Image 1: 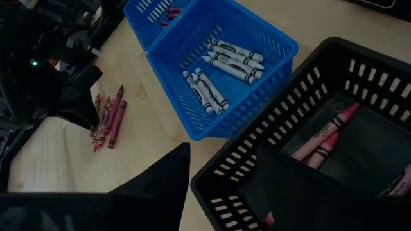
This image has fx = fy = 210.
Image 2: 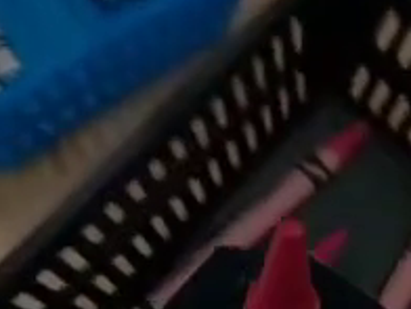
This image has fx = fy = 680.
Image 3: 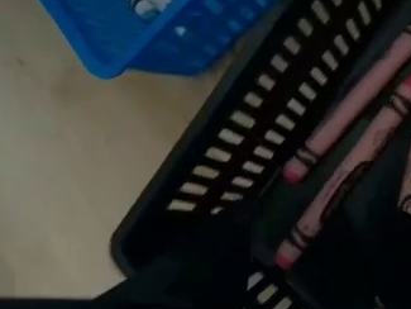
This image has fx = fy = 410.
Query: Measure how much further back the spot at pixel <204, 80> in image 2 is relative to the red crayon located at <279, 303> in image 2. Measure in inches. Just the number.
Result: 2.7
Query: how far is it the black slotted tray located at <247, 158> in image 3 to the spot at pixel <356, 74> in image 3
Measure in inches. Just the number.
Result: 2.1
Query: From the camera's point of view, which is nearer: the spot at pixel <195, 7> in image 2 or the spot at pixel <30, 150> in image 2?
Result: spot at pixel <195, 7> in image 2
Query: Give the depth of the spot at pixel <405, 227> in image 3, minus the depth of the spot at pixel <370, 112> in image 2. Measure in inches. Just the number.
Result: -4.3
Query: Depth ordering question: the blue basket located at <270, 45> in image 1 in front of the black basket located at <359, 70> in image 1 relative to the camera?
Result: no
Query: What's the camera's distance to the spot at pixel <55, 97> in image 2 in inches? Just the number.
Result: 6.5
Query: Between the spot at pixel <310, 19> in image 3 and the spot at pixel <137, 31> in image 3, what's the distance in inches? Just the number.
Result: 3.4
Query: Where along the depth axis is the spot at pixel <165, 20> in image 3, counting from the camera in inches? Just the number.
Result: 4.9
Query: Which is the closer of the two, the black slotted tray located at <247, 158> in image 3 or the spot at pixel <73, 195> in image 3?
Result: black slotted tray located at <247, 158> in image 3
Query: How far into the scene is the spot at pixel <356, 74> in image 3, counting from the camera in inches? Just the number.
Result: 5.8
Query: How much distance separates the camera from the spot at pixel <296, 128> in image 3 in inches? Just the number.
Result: 5.8
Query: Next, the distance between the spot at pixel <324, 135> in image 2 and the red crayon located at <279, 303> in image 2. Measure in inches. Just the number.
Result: 4.7
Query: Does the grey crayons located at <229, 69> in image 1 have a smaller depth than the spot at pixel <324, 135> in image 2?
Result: no
